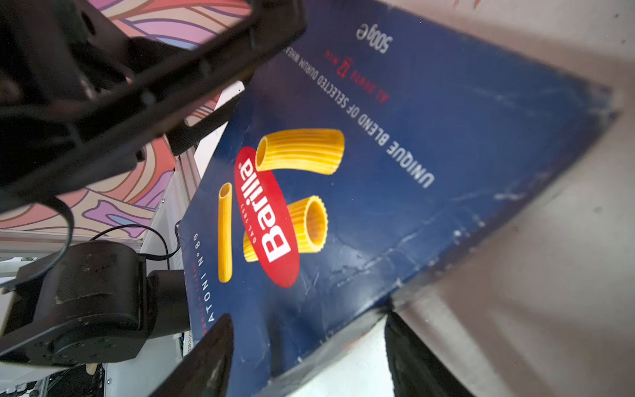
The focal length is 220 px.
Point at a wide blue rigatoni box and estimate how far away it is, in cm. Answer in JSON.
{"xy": [398, 133], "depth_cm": 7.3}
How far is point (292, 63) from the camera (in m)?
0.12
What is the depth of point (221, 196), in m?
0.15
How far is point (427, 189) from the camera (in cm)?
6.5
